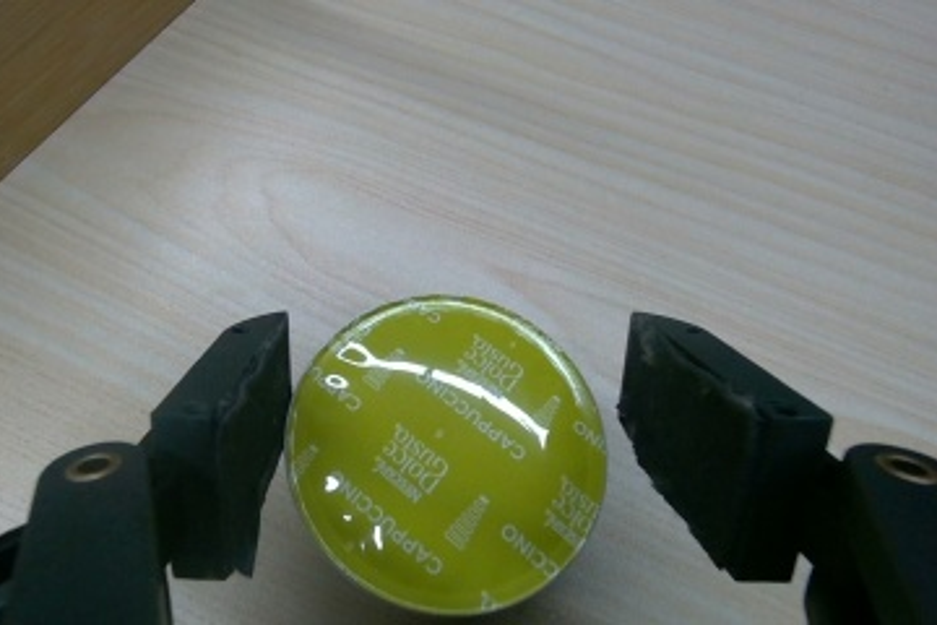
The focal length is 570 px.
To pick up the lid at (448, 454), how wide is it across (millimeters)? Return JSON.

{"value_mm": 45}

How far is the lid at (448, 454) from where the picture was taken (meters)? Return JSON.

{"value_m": 0.08}

